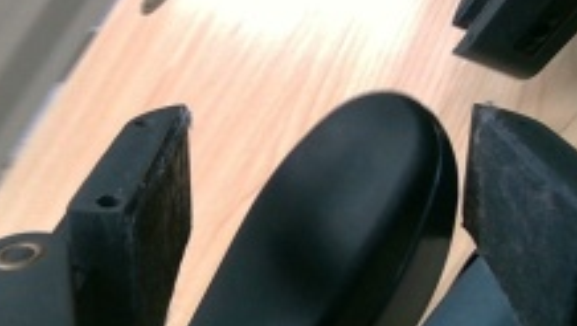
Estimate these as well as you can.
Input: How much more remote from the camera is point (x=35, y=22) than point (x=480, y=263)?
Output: 1.253 metres
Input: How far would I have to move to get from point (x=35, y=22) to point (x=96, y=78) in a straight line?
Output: 1.092 metres
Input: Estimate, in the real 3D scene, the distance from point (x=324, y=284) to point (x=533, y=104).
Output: 0.144 metres
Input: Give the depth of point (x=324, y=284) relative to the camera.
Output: 0.088 metres
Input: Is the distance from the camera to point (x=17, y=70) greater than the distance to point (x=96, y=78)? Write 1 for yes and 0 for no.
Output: 1
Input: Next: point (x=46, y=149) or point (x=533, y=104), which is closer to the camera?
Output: Point (x=533, y=104)
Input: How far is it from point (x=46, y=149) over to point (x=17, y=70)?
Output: 1.086 metres
